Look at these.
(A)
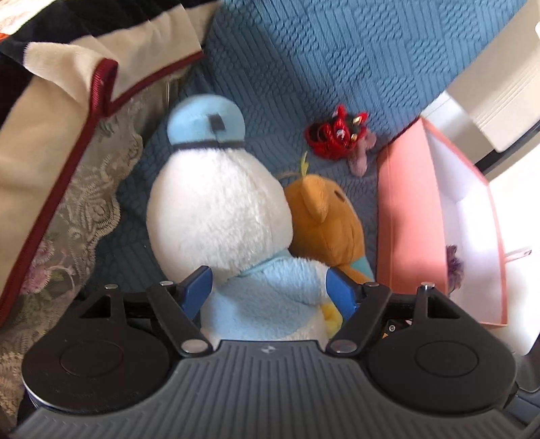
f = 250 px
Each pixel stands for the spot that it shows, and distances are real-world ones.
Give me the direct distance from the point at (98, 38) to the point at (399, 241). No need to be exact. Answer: about 45cm
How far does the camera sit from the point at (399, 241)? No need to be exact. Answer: about 35cm
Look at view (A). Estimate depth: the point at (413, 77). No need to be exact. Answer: about 31cm
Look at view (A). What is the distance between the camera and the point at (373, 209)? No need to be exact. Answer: about 41cm
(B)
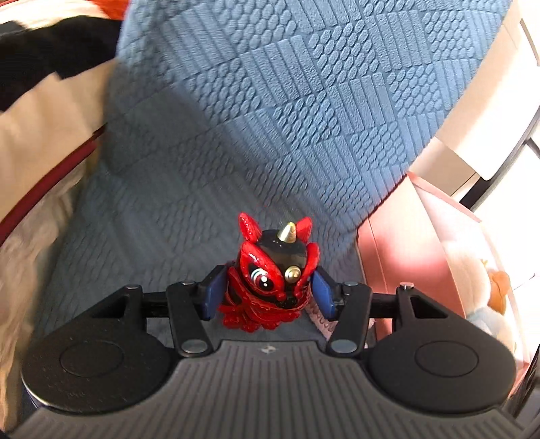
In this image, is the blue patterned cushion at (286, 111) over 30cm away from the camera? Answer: no
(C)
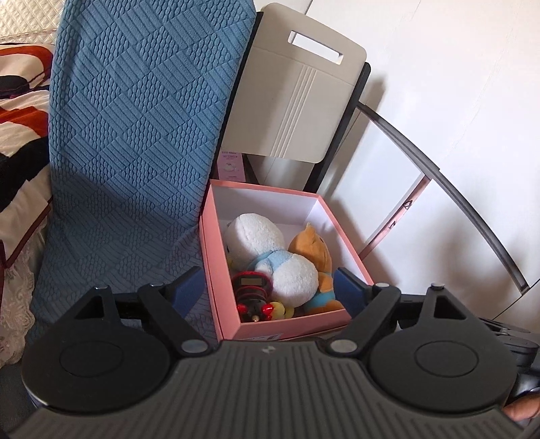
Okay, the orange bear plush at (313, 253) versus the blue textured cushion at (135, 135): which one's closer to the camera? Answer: the blue textured cushion
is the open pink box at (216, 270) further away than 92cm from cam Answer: no
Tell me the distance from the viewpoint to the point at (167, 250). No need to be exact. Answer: about 52cm
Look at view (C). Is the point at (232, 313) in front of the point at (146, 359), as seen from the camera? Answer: no
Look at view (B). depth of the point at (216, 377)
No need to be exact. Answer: about 5cm
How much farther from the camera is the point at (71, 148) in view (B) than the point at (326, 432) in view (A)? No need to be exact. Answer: 12cm
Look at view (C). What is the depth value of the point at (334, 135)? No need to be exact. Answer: about 67cm
